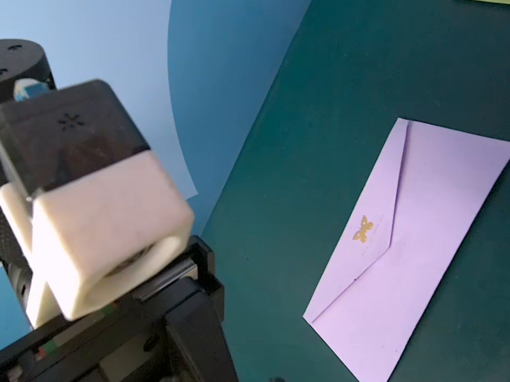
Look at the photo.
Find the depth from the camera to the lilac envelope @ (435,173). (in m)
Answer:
0.317
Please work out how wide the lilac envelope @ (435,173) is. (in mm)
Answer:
102
